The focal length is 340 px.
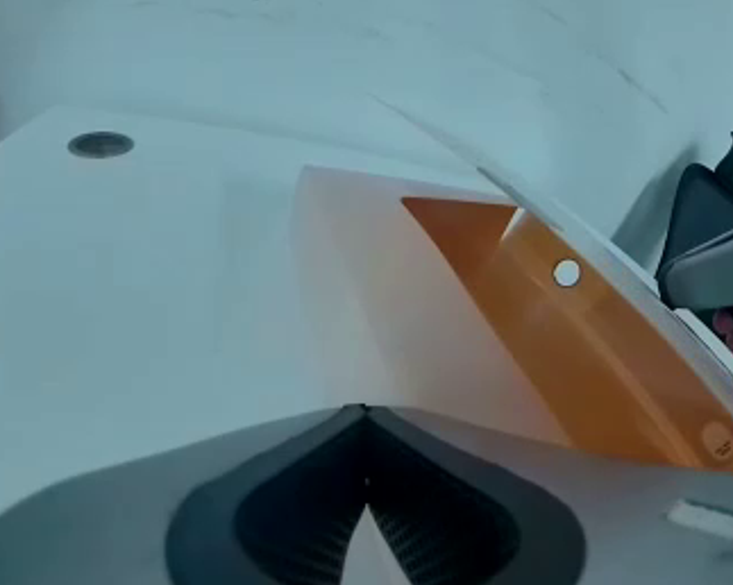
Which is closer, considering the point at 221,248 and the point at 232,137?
the point at 221,248

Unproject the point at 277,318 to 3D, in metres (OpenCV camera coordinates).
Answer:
(-0.058, 0.018, 0.222)

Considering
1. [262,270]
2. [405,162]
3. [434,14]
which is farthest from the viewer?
[405,162]

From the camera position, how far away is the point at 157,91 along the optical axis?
358 mm

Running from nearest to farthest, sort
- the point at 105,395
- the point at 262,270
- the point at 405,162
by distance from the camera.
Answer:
the point at 105,395, the point at 262,270, the point at 405,162

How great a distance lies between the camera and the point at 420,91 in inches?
18.22

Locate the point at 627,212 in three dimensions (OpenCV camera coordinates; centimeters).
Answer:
(77.2, -21.5, 84.6)

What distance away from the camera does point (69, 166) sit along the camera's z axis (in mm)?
245

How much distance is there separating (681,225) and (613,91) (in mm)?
488

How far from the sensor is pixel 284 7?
0.335 m

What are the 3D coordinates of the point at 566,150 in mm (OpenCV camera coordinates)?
(426, -289, 621)

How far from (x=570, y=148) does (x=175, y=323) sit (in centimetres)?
76.7

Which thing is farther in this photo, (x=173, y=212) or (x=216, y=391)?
(x=173, y=212)

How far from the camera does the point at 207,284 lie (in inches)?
8.66

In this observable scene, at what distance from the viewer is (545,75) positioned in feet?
1.622

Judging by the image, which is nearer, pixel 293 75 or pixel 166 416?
pixel 166 416

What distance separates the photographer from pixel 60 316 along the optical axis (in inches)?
6.31

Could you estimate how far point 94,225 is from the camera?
214mm

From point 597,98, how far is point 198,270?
78.2cm

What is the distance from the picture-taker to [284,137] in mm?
447

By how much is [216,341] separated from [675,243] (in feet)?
3.741

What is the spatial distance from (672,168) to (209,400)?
1.268 m

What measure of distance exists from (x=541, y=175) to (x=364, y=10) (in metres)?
0.489
